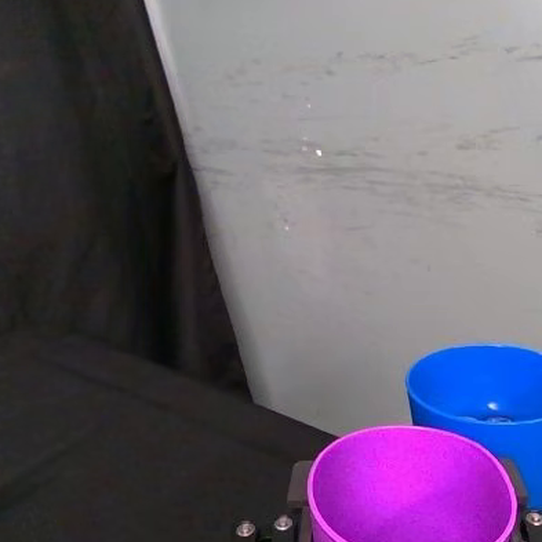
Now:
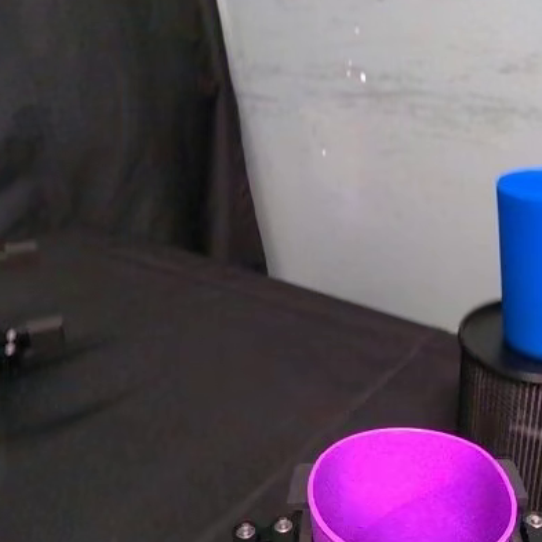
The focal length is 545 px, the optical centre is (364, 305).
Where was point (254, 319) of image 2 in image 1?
[192, 453]
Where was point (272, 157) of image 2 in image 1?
[236, 232]
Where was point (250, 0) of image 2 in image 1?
[200, 76]
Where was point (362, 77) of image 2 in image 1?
[318, 153]
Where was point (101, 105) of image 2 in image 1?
[44, 199]
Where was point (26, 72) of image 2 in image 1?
out of view
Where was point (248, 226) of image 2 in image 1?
[216, 305]
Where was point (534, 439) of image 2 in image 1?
out of view
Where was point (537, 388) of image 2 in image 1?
out of view
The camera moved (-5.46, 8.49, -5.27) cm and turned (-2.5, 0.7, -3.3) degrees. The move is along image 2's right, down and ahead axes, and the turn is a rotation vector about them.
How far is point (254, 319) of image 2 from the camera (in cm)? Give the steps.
Same point in image 1: (192, 453)
Lens distortion: small
Corrected for the turn = (192, 453) rotated by (2.5, -0.7, 3.3) degrees = (179, 418)
Shift in y = 418 - 319 = 99 px
Pixels from centre = 418 - 305 = 113 px
Depth = (focal length * move down - pixels from centre * move ahead) / shift = (545 * 8.49 - 113 * (-5.27)) / 99 = (4627.05 - (-595.51)) / 99 = 5222.56 / 99 = 52.8 cm
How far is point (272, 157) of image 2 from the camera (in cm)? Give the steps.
Same point in image 1: (236, 232)
Lens distortion: small
Corrected for the turn = (236, 232) rotated by (2.5, -0.7, 3.3) degrees = (233, 200)
Shift in y = 200 - 157 = 43 px
Pixels from centre = 200 - 305 = -105 px
Depth = (focal length * move down - pixels from centre * move ahead) / shift = (545 * 8.49 - (-105) * (-5.27)) / 43 = (4627.05 - 553.35) / 43 = 4073.7 / 43 = 94.7 cm
